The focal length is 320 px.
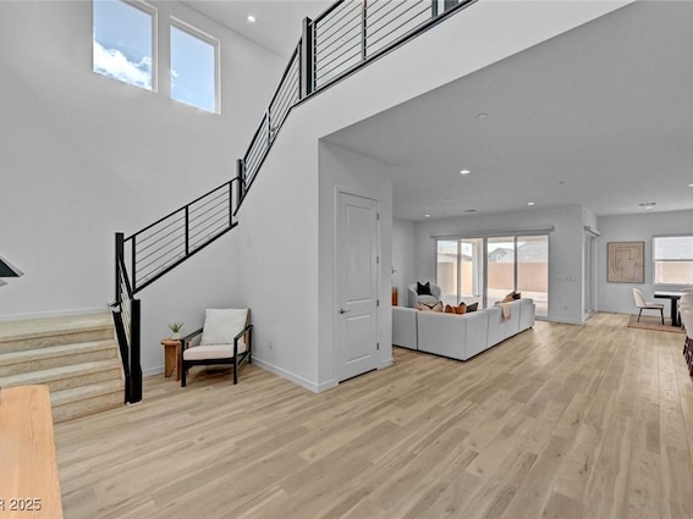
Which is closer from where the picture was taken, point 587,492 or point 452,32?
point 587,492

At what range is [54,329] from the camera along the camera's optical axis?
3.84m

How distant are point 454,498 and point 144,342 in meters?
4.46

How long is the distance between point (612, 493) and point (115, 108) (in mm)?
7073

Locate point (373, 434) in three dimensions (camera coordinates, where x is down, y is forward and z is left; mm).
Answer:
(1566, 2857, -251)

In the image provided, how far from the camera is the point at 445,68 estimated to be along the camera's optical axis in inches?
97.2

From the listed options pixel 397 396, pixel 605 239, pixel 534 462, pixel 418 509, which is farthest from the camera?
pixel 605 239

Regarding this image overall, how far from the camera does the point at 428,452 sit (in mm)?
2572

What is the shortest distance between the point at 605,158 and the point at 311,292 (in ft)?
14.2

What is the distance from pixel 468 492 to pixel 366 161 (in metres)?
3.69

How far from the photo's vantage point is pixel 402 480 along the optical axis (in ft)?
7.41

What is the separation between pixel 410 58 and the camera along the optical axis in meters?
2.75

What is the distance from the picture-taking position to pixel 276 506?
206cm

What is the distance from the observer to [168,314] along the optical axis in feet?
16.2

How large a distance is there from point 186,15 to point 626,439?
27.8 ft

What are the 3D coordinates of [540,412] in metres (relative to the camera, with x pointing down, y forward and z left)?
(1.57, 3.19, -2.01)

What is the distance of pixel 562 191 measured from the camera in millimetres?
5999

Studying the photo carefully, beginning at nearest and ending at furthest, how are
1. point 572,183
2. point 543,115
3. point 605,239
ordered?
point 543,115 → point 572,183 → point 605,239

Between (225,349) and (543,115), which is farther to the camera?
(225,349)

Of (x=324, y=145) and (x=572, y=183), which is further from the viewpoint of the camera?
(x=572, y=183)

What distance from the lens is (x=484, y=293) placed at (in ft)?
30.3

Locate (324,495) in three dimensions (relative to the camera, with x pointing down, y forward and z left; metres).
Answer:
(1.57, 2.14, 0.14)

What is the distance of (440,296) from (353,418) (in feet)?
23.6
